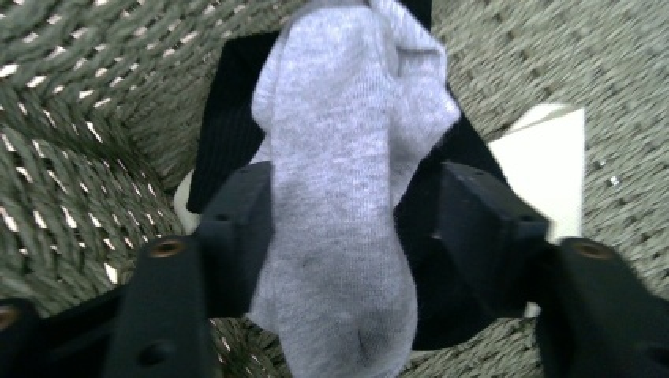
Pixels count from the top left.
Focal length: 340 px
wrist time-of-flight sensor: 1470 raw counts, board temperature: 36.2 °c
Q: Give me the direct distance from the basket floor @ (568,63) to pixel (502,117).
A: 40 mm
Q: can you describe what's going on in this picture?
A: the camera is looking down into a woven, greenish-grey basket with a light grey piece of knit fabric lying on top of some black fabric. there's also something flat and off-white showing on the right. dark gripper fingers reach in from the bottom left and right.
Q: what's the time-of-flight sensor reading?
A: 1470 raw counts
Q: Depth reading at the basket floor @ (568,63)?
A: 160 mm
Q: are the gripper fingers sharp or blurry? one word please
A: blurry
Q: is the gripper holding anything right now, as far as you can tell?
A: doesn't look like it, the fingers are open
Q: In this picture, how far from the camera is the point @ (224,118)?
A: 146 mm
